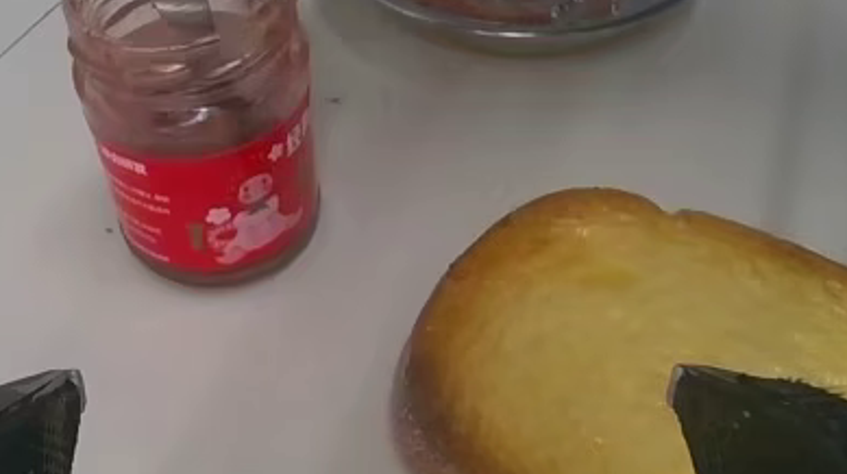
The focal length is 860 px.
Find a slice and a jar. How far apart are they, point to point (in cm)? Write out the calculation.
Slice: pixel (547, 346), depth ≈ 19.9 cm
Jar: pixel (199, 120), depth ≈ 19.1 cm
Difference across the image ≈ 9.4 cm
Depth difference = 19.9 − 19.1 = 0.8 cm
Distance = √(difference across the image² + depth difference²) = √(9.4² + 0.8²) = 9.4 cm
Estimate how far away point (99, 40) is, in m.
0.182
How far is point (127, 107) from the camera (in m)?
0.191
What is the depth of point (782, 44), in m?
0.288
